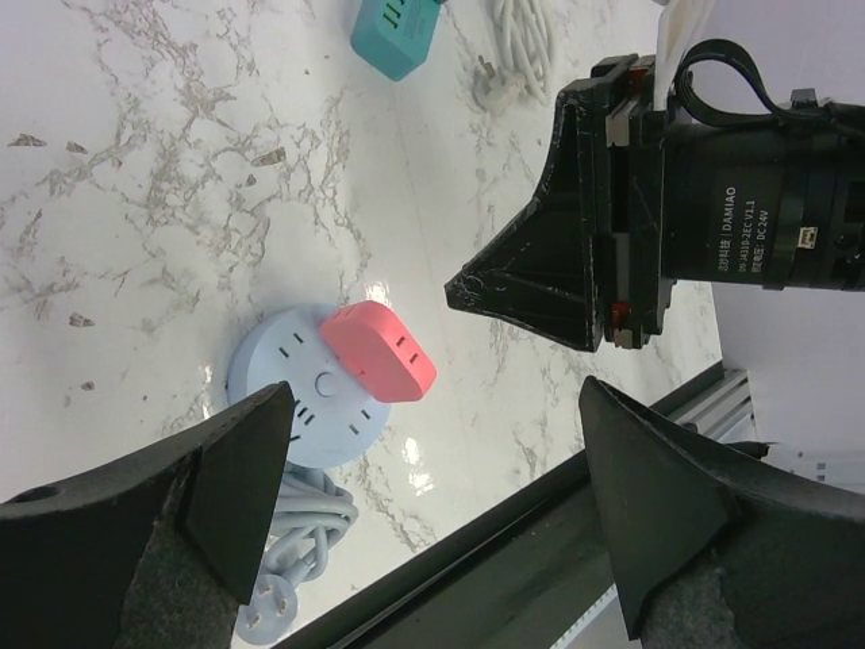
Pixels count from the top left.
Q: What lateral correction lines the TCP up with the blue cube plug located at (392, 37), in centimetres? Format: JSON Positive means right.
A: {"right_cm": -3.2}
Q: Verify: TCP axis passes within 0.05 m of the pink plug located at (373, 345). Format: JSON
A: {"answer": false}
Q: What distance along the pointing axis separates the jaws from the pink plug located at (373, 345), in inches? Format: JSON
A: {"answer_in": 3.9}
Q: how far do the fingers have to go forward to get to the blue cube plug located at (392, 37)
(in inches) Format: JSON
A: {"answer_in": 12.4}
